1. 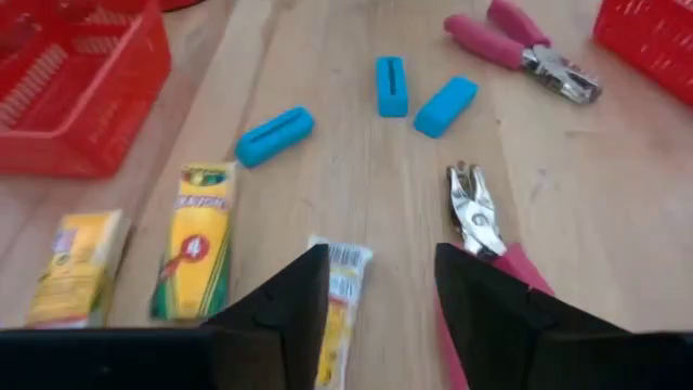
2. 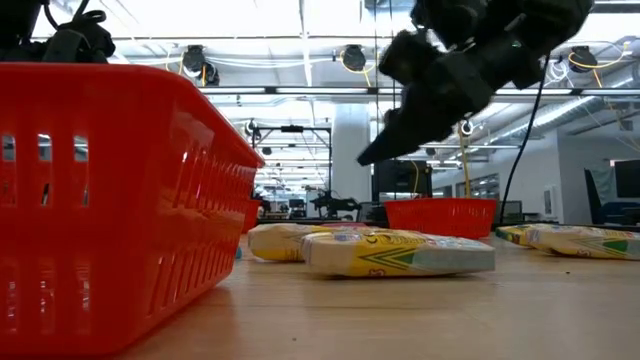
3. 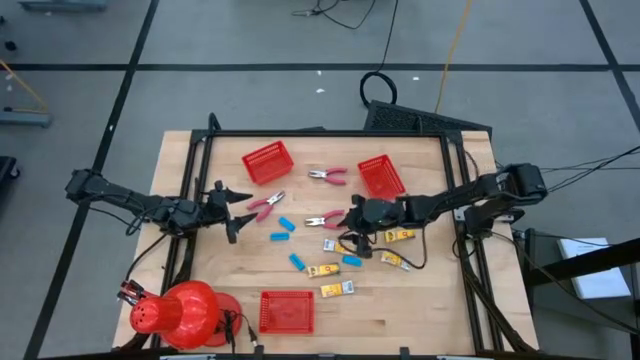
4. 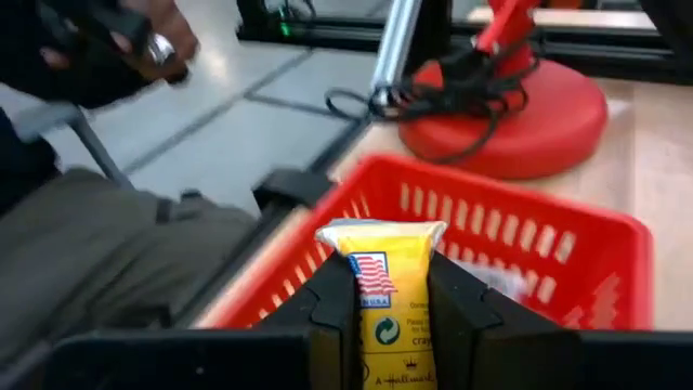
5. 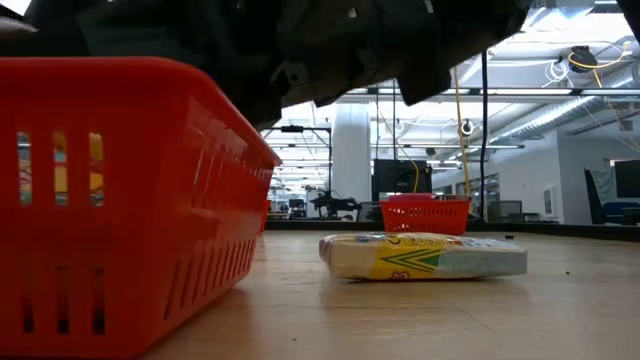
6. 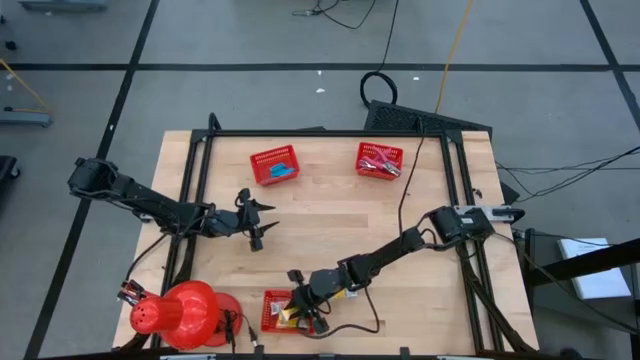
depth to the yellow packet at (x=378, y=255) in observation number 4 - 8.7 cm
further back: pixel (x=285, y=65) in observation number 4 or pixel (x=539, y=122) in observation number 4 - Pixel (x=285, y=65) in observation number 4
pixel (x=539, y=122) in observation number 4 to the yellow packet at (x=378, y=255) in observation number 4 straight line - 19.0 cm
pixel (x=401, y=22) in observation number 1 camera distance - 33.2 cm
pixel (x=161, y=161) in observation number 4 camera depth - 152.1 cm
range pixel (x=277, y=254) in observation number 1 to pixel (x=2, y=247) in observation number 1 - 16.8 cm
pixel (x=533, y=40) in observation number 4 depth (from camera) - 24.4 cm
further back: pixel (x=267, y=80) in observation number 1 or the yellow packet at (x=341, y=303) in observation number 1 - Pixel (x=267, y=80) in observation number 1
